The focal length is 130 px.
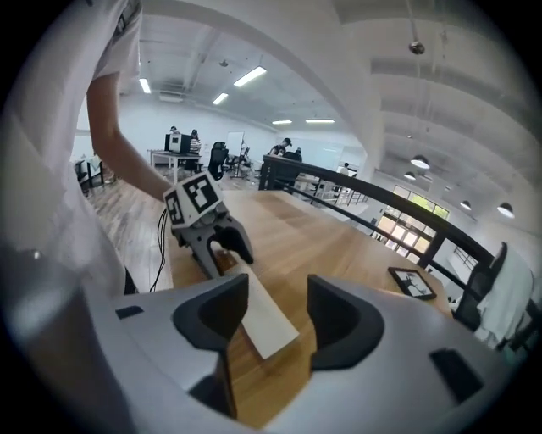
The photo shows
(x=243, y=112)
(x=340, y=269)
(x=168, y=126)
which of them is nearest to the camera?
(x=340, y=269)

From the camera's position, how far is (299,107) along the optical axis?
4.473 metres

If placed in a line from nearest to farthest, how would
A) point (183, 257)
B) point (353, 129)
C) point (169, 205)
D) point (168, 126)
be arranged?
point (169, 205), point (183, 257), point (353, 129), point (168, 126)

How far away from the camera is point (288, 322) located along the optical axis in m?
0.157

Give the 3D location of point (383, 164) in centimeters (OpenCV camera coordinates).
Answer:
(546.9, -249.7, 506.0)

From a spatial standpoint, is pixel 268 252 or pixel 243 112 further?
pixel 243 112

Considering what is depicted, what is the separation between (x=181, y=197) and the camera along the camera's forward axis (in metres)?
0.160

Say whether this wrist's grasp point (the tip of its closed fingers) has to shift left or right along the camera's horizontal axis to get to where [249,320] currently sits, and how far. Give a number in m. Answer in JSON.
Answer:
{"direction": "left", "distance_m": 0.032}

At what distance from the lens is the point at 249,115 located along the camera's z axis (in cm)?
570.7

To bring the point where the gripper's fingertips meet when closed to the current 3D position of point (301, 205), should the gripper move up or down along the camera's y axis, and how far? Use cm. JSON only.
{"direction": "up", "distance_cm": 10.4}

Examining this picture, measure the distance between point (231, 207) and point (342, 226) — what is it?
572 millimetres

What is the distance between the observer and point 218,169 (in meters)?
2.676

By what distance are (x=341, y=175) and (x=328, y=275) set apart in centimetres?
72.4

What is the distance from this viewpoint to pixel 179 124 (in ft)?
13.923

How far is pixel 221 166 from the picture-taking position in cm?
271.6

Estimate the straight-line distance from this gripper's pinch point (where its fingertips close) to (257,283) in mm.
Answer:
137

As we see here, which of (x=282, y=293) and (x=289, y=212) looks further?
(x=289, y=212)

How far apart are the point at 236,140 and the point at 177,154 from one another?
2767 millimetres

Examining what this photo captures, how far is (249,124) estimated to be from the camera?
594.7 centimetres

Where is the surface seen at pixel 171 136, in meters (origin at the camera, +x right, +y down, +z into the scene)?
(-2.649, -1.989, 2.447)

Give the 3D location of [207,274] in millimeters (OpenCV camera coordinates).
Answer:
(-114, 104, 191)

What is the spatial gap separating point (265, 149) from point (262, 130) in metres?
1.096

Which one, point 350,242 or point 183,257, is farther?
point 350,242

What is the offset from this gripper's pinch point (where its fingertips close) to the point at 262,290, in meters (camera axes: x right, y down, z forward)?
(-0.015, 0.083, 0.100)

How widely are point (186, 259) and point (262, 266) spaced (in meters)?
0.182

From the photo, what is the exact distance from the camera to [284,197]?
34.58 inches

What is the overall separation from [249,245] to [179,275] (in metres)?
0.162
